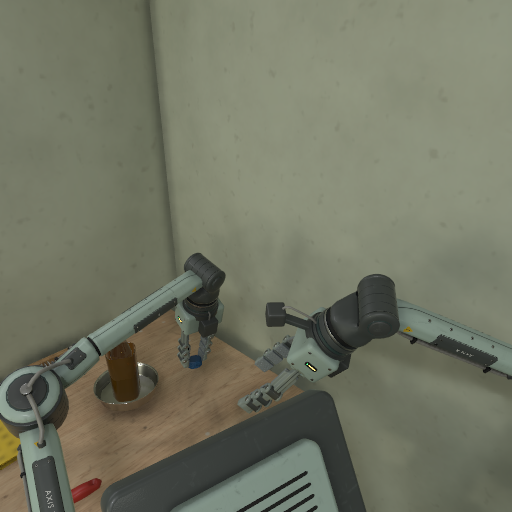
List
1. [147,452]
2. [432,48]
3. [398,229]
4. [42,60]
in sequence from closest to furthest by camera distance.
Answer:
[432,48], [398,229], [147,452], [42,60]

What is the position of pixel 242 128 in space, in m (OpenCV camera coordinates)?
(-0.031, -0.294, 1.078)

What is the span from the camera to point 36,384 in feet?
2.076

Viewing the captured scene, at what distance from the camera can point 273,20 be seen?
0.922 m

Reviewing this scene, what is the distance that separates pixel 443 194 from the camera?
0.781 metres

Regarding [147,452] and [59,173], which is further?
[59,173]

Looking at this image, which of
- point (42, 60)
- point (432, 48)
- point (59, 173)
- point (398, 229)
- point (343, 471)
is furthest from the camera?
point (59, 173)

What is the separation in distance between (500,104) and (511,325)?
1.150ft

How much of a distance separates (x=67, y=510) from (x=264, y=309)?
71.9 cm

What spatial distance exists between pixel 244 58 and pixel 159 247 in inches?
24.98

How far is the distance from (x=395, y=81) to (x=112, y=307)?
0.979 m

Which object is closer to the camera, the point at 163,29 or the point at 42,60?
the point at 42,60

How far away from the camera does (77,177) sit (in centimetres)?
117.9

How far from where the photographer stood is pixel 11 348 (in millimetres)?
1185

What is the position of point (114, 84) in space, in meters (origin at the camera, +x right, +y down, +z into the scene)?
(-0.356, -0.432, 1.178)

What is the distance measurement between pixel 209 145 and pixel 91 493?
0.803m

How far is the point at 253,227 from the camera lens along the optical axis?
1.157 meters

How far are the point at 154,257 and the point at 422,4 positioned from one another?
98.2 cm

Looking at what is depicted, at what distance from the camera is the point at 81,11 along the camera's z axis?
1.075 meters

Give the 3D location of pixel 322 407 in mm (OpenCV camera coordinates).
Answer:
(74, 168, 517)

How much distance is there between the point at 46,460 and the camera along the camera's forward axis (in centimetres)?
59.8

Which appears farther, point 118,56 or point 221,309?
point 118,56

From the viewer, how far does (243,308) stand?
129.2cm
